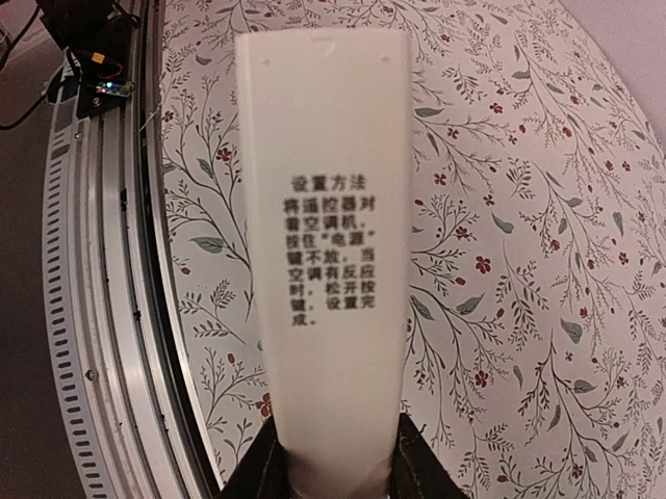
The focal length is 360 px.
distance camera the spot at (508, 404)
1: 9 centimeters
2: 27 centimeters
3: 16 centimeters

2

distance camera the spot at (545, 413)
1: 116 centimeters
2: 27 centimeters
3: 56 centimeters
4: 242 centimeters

2

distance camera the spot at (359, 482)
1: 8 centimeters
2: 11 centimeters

1

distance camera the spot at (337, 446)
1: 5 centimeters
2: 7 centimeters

2

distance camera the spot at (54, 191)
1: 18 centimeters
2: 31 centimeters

2

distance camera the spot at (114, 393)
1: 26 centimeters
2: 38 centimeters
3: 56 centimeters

1

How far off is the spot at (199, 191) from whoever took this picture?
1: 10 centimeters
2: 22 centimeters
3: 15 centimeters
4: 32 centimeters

4

